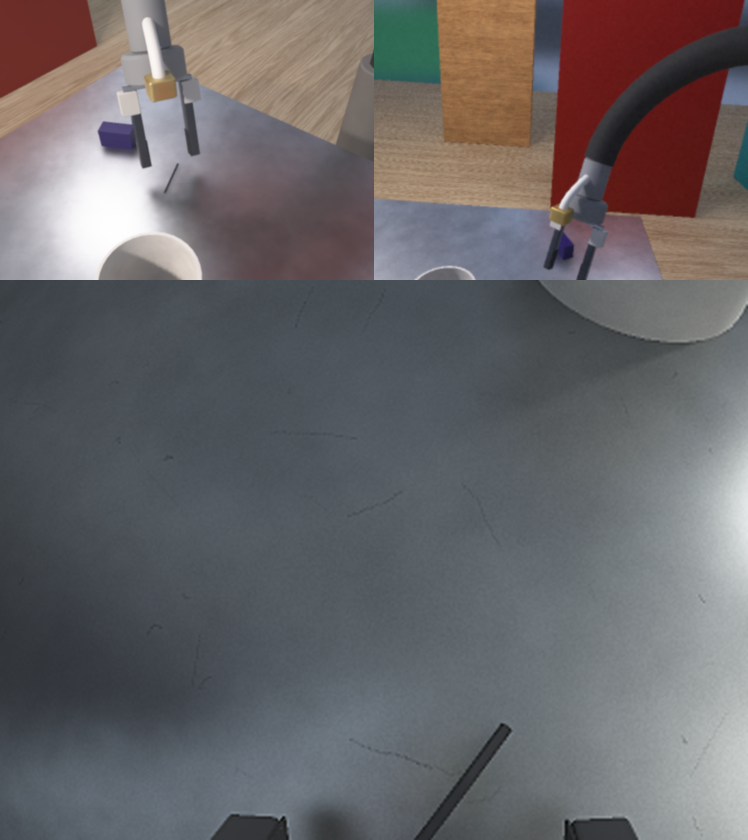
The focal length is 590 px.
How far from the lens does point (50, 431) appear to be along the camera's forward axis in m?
0.201

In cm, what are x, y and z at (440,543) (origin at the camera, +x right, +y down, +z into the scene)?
(1.8, -0.5, 16.2)

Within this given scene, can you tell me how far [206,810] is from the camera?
0.144 metres

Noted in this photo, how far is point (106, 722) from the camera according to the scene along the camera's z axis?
157 millimetres

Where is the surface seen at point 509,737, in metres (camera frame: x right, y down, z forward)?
(0.034, 0.045, 0.141)

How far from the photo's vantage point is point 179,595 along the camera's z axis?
0.550ft

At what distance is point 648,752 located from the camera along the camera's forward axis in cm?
13.4

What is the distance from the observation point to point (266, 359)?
0.195 metres

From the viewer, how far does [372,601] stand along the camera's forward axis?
0.158 meters

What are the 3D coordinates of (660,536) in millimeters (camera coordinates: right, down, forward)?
(81, -8, 154)

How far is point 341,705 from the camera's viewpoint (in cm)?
15.0

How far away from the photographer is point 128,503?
0.182 m
